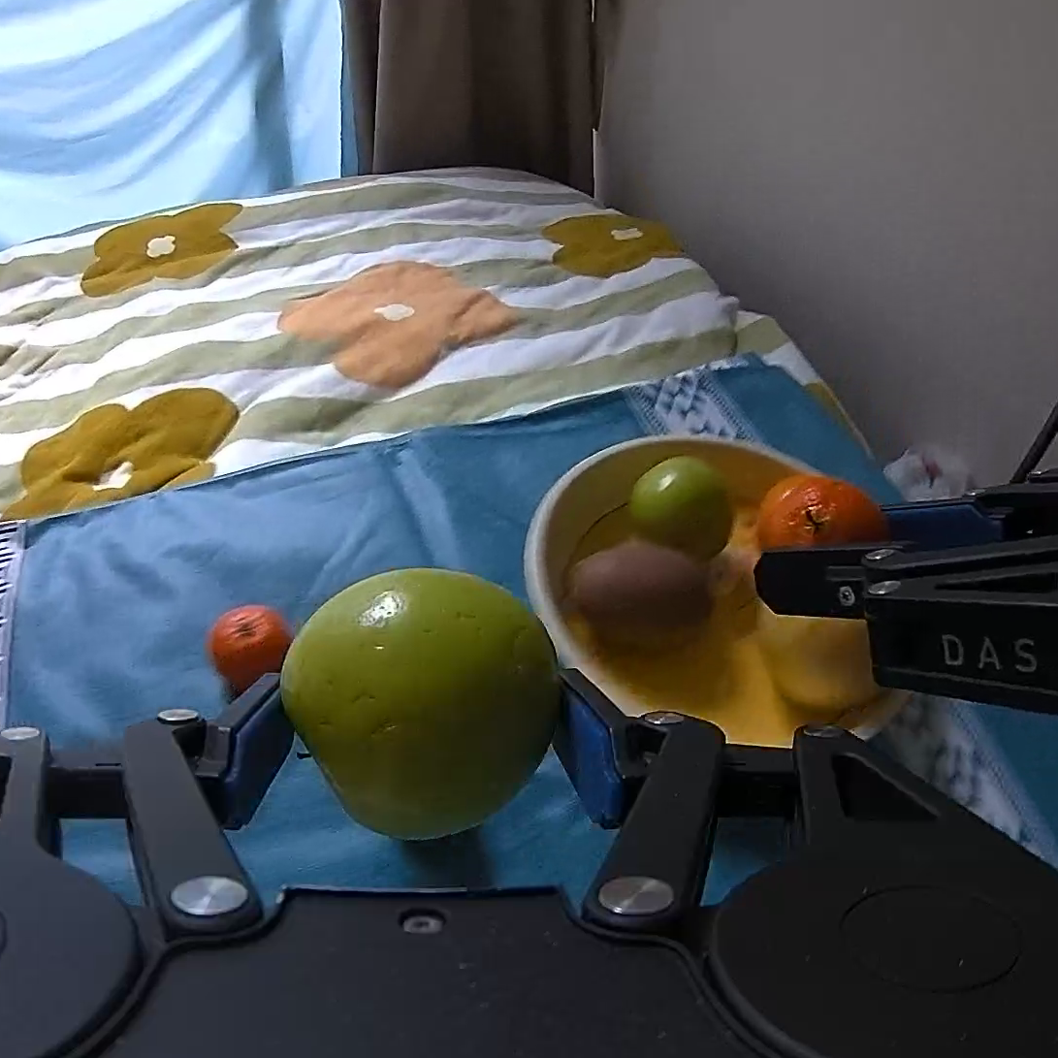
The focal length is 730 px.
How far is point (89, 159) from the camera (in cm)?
128.1
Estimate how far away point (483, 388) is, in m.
0.806
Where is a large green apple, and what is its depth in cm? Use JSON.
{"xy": [422, 689], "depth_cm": 11.9}
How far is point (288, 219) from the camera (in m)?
1.104
